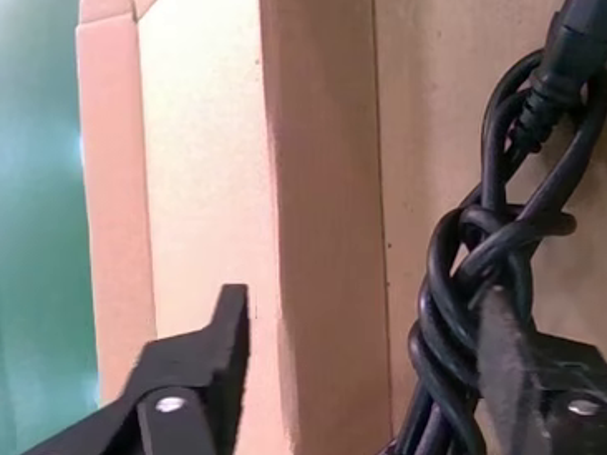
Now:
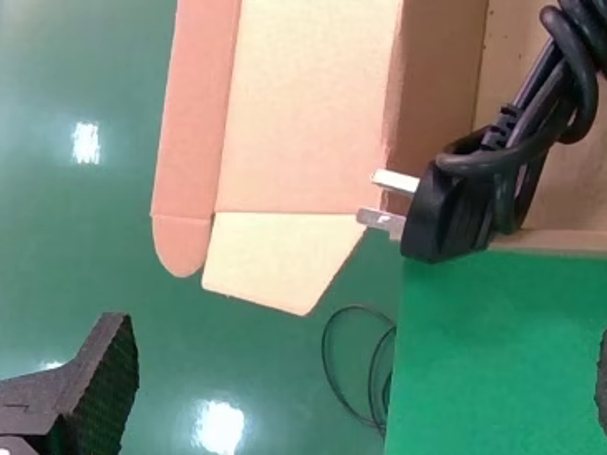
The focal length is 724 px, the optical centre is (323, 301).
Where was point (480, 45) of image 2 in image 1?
[382, 284]
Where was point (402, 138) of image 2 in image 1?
[304, 429]
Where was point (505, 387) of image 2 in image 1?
out of view
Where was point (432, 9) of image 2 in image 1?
[314, 278]
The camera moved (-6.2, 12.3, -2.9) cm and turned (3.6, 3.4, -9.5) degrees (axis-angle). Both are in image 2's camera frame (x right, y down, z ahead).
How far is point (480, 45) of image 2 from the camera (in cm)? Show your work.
Same point in image 1: (382, 284)
Lens distortion: small
Corrected for the turn = (382, 284) rotated by (-3.6, -3.4, 9.5) degrees = (337, 336)
Shift in y = 336 - 45 = 291 px
Pixels from centre = 336 - 301 = 35 px
Depth = (focal length * move down - pixels from centre * move ahead) / shift = (724 * 12.3 - 35 * (-2.9)) / 291 = (8905.2 - (-101.5)) / 291 = 9006.7 / 291 = 31.0 cm
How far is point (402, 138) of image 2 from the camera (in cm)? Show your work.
Same point in image 1: (304, 429)
Lens distortion: small
Corrected for the turn = (304, 429) rotated by (-3.6, -3.4, 9.5) degrees = (235, 468)
Shift in y = 468 - 138 = 330 px
Pixels from centre = 468 - 301 = 167 px
Depth = (focal length * move down - pixels from centre * move ahead) / shift = (724 * 12.3 - 167 * (-2.9)) / 330 = (8905.2 - (-484.3)) / 330 = 9389.5 / 330 = 28.5 cm
